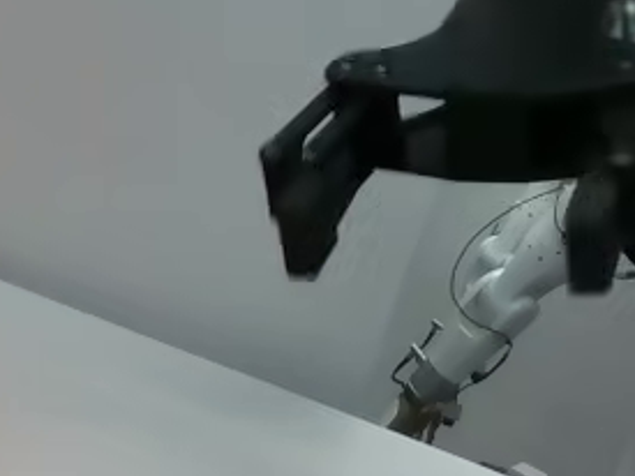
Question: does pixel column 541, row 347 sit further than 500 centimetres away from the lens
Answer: No.

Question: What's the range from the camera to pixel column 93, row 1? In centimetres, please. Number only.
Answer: 81.8

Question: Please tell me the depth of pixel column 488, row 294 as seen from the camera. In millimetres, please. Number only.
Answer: 2070

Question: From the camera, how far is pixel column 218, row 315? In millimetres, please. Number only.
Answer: 852

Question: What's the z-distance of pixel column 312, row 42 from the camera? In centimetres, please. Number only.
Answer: 82.2

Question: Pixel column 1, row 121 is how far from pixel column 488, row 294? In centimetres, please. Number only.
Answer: 132.1

